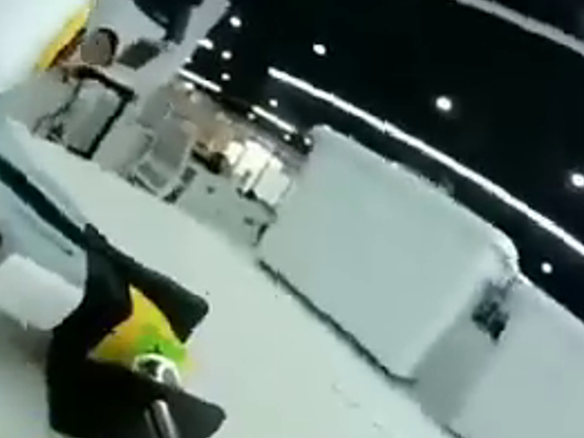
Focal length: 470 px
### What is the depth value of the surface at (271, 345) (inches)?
16.7in from the camera.

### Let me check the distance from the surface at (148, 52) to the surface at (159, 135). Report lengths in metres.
Straight line: 1.489m.

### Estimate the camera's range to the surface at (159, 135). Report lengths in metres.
Approximately 3.296m.

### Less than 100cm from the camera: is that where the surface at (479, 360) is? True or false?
True

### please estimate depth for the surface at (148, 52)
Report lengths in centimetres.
That's 185.5cm.

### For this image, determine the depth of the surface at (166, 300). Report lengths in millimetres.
Estimated at 174mm.

